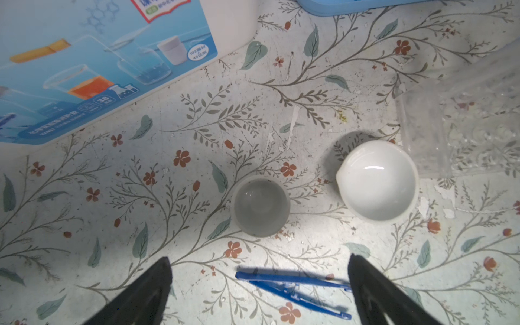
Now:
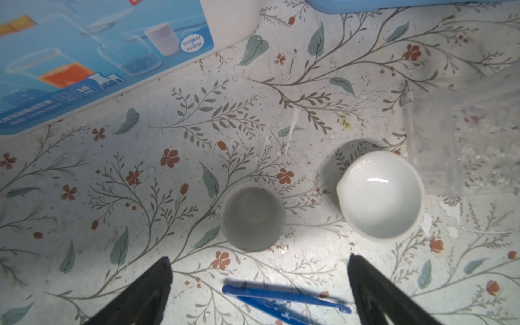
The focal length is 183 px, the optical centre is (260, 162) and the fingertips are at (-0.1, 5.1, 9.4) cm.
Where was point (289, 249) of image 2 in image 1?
[295, 236]
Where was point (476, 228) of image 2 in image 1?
[471, 208]
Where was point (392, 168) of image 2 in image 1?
[387, 155]
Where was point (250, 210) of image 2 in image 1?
[258, 202]
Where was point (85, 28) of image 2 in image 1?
[108, 46]
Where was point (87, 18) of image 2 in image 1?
[111, 36]
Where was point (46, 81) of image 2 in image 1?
[74, 94]
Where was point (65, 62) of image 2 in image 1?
[91, 76]
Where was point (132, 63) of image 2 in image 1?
[145, 74]
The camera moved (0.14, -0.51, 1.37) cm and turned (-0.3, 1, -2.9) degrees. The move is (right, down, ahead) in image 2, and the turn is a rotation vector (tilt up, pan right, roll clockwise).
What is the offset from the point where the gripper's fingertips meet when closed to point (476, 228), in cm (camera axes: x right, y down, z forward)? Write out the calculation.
Same point in image 1: (471, 208)
Lens distortion: small
With the camera's turn undone = (471, 208) rotated by (0.3, -1, 2.9) degrees = (461, 216)
Parallax in x = 461 − 476 = -15 px
Pixels from centre = 461 − 260 = 201 px
Depth = (focal length × move right − pixels from centre × move ahead) ÷ parallax = (183 × 0.14 − 201 × 1.37) ÷ (-15) = (25.62 − 275.37) ÷ (-15) = -249.75 ÷ (-15) = 16.6 cm
Right of the camera ≈ 19.8 cm
Down from the camera ≈ 5.6 cm
From the fingertips = (right, down, depth) − fingertips = (19.8, 5.6, 16.6) − (-0.1, 5.1, 9.4) = (19.9, 0.5, 7.2) cm
Between the fingers? no
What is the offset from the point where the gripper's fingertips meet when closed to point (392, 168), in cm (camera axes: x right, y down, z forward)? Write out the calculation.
Same point in image 1: (387, 155)
Lens distortion: small
With the camera's turn undone = (387, 155) rotated by (0.3, -1, 2.9) degrees = (383, 160)
Parallax in x = 383 − 392 = -9 px, too small to triangulate
Estimated depth ≈ 14.6 cm
Right of the camera = (x − centre x) × depth ÷ focal length = (392 − 260) × 14.6 ÷ 183 = 10.5 cm
Down from the camera = (y − centre y) × depth ÷ focal length = (168 − 162) × 14.6 ÷ 183 = 0.5 cm
From the fingertips = (right, down, depth) − fingertips = (10.5, 0.5, 14.6) − (-0.1, 5.1, 9.4) = (10.6, -4.6, 5.2) cm
Between the fingers? no
